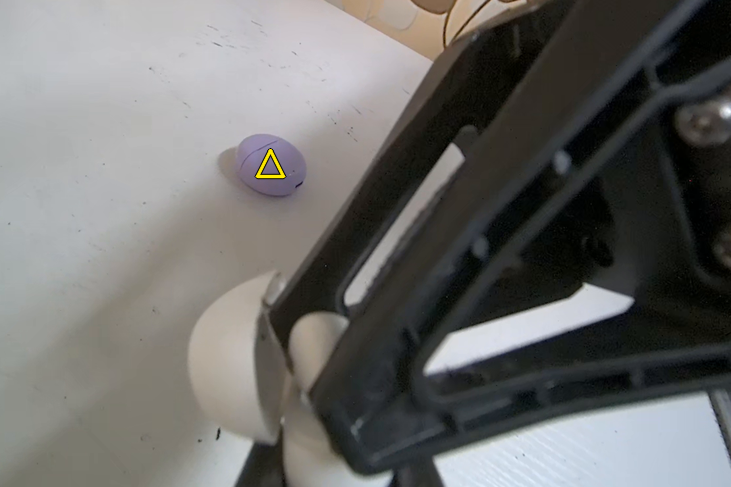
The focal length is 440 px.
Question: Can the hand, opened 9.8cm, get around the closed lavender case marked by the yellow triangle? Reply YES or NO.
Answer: YES.

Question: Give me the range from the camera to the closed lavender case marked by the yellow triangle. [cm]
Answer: Roughly 29.2cm.

